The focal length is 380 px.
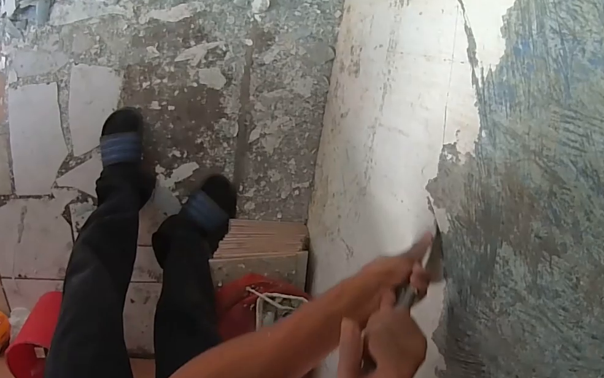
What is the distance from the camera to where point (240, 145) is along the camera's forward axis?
0.913 meters

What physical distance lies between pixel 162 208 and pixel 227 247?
0.221 m

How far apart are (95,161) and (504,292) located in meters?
0.912

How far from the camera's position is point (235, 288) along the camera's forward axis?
2.664 ft

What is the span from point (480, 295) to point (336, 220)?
0.445 m

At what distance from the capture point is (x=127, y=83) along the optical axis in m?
0.809

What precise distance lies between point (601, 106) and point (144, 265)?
3.429ft

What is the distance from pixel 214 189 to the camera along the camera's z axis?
0.949m

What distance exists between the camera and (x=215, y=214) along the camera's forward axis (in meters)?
0.918

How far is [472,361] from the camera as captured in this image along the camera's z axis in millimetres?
346

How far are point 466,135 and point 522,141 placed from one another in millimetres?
86

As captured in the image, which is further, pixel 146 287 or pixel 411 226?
pixel 146 287

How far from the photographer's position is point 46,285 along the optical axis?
37.06 inches

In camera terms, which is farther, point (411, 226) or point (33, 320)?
point (33, 320)

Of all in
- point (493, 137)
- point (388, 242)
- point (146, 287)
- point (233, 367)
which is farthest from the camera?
point (146, 287)

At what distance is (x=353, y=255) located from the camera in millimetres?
682

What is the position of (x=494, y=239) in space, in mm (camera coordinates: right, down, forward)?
(192, 45, 342)

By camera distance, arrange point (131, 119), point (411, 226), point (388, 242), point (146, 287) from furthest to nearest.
point (146, 287) → point (131, 119) → point (388, 242) → point (411, 226)

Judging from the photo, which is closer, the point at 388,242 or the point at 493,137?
the point at 493,137

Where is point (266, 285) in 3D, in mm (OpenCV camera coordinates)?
(-80, 211, 814)

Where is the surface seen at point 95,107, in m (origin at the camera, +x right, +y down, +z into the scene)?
(-0.500, -0.214, 0.809)

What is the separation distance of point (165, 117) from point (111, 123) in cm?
13.3

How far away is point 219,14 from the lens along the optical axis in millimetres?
798
